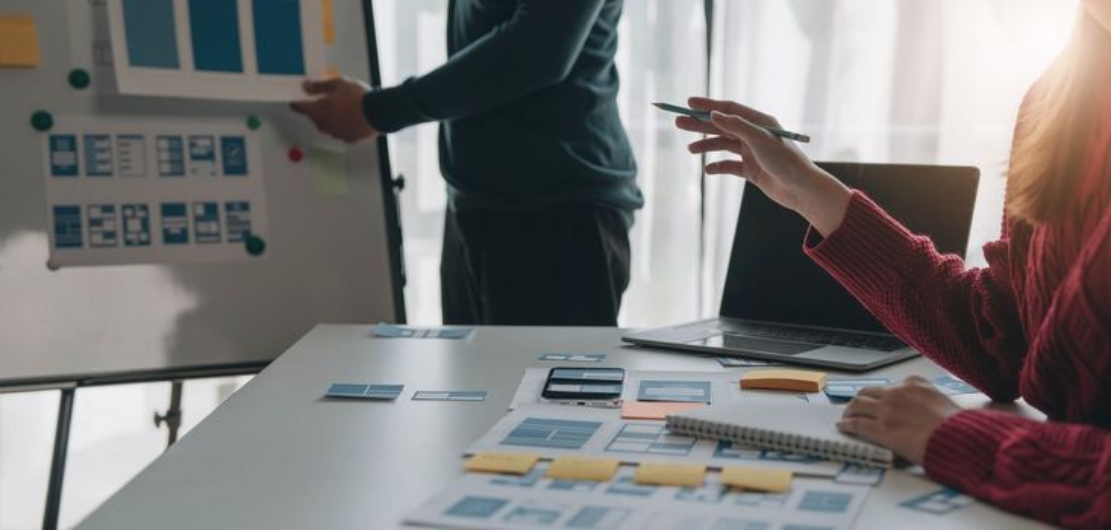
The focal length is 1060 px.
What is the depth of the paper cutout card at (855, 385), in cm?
110.5
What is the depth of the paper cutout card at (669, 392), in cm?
109.9
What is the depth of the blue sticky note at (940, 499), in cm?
78.0
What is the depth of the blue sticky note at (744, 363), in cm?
125.7
